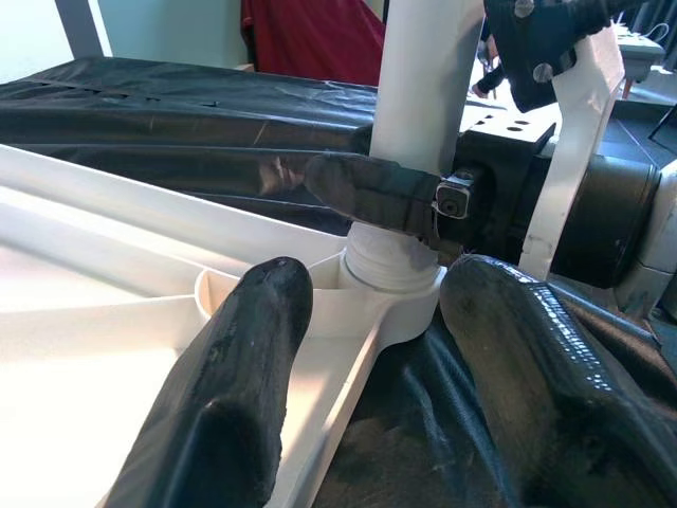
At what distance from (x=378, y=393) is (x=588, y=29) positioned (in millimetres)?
145

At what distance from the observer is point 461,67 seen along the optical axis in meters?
0.14

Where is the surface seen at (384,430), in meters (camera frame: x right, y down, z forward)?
(0.015, 0.070, 0.166)

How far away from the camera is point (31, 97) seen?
475 mm

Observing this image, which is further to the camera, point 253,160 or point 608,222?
point 253,160

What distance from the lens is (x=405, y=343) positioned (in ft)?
0.66

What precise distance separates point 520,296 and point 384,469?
0.357 ft

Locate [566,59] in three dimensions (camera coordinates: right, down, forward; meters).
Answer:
(0.060, -0.051, 0.116)

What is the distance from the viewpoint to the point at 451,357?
19.5cm

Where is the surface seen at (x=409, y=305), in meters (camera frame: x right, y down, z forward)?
(0.029, 0.025, 0.189)

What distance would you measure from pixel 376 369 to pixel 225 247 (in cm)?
10.0

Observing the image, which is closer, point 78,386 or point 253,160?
point 78,386

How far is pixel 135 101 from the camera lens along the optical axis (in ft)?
1.56

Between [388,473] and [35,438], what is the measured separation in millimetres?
124

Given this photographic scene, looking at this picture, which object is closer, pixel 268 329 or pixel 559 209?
pixel 268 329

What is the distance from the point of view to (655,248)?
129 millimetres

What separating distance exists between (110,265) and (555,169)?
204mm

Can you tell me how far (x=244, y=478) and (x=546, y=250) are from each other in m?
0.11

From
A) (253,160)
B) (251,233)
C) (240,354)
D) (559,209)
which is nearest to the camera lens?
(240,354)

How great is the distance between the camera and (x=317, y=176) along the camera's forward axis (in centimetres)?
16.5

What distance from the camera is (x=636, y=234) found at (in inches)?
5.24

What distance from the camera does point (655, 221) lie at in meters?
0.13

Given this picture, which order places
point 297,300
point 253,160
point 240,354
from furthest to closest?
point 253,160 > point 297,300 > point 240,354
